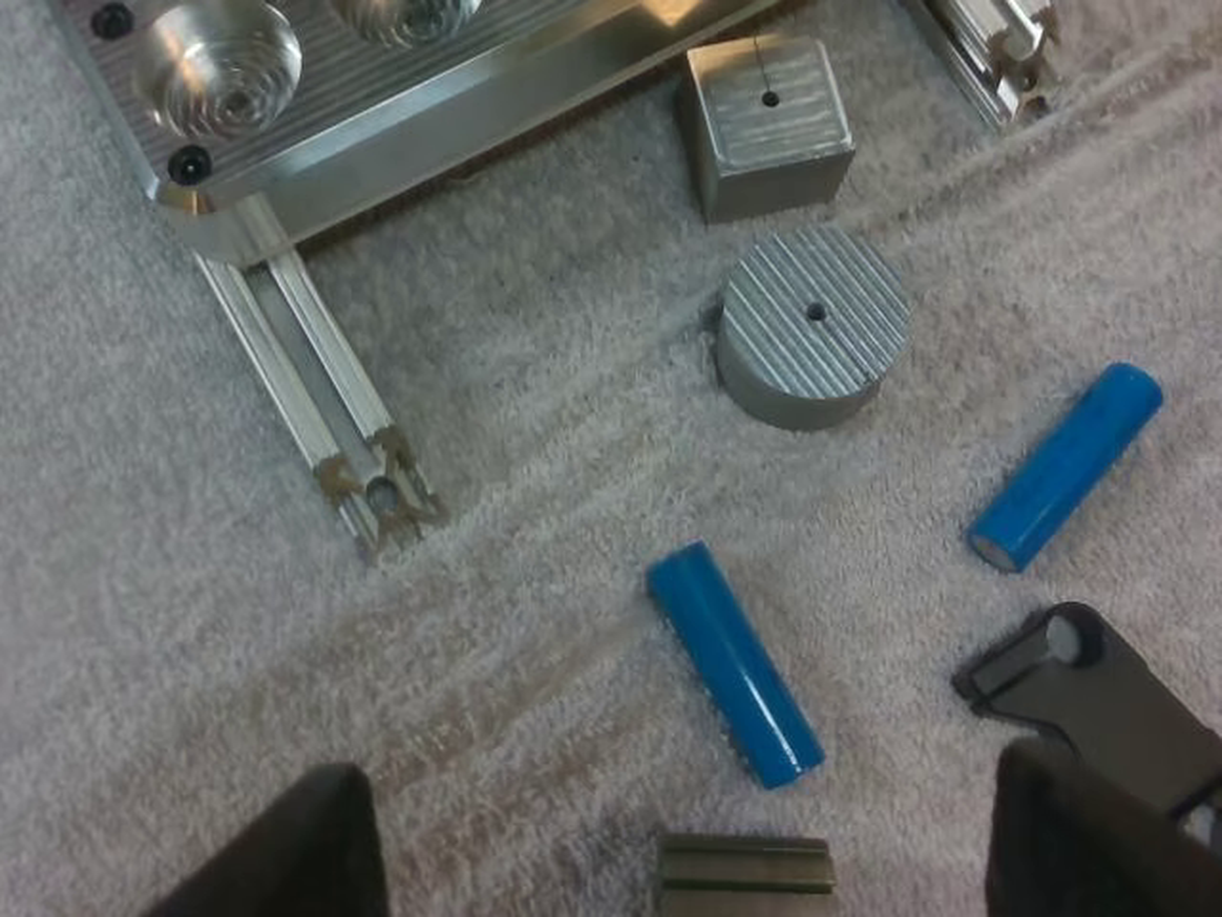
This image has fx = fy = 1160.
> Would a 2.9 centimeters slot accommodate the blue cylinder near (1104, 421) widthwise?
yes
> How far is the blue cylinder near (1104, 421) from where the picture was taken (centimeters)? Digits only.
31.7
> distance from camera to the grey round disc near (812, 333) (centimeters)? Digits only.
30.8
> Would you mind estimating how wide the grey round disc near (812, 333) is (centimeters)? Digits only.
4.8
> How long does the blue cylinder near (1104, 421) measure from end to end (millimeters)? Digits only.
68
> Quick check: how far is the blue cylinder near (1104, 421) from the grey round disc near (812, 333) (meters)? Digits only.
0.084
